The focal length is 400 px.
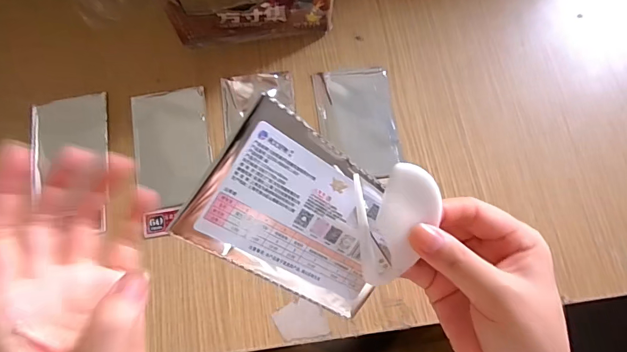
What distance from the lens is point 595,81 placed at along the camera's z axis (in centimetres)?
41.5

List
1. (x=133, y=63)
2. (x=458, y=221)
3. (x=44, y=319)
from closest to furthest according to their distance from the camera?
(x=44, y=319) < (x=458, y=221) < (x=133, y=63)

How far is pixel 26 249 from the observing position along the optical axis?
19.6 cm

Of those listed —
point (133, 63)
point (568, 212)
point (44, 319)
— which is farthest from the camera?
point (133, 63)

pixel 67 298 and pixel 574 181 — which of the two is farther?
pixel 574 181

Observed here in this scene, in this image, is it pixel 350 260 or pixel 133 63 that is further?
pixel 133 63

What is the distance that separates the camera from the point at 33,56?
42.3 cm

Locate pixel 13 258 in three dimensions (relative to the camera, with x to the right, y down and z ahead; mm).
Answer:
(-139, 38, 184)

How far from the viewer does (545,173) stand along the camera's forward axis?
1.258 ft

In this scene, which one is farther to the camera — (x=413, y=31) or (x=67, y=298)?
(x=413, y=31)

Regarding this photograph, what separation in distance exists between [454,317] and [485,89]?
0.259 meters

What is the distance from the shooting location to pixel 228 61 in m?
0.422

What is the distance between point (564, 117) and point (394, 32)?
195 millimetres

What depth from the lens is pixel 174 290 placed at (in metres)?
0.350

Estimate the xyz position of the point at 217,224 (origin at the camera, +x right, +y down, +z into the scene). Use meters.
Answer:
(-0.043, 0.021, 0.177)

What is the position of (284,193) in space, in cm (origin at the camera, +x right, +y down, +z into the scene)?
(-1.4, 0.8, 18.6)

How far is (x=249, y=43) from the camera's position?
0.429 metres

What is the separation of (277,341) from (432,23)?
362 mm

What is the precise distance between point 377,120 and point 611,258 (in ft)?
0.807

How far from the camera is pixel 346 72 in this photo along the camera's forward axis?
0.417 metres

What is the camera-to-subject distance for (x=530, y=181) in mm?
382

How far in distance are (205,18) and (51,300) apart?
0.301m

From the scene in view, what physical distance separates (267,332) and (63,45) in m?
0.370
